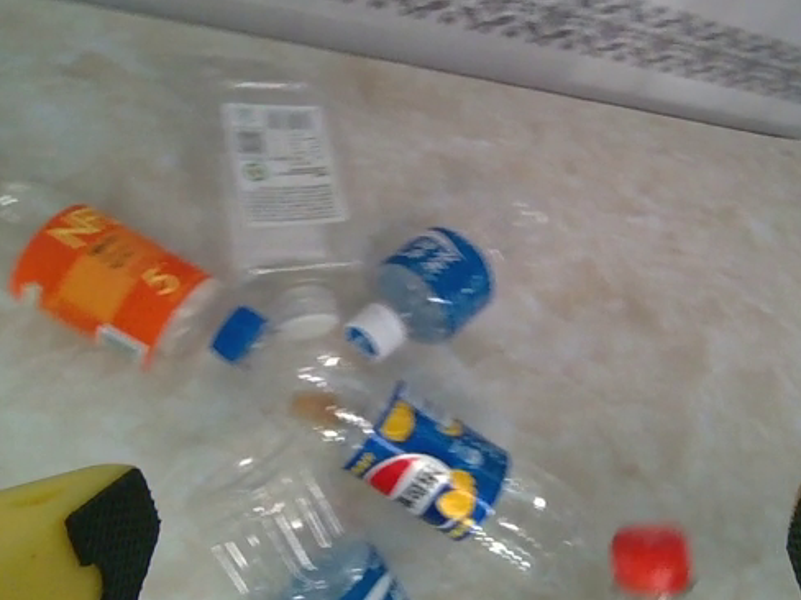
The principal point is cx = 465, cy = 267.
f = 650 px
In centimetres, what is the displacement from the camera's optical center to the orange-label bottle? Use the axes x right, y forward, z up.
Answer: -17.2, 30.7, -0.6
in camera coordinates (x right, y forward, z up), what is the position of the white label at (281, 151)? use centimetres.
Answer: -11.1, 39.0, 7.0
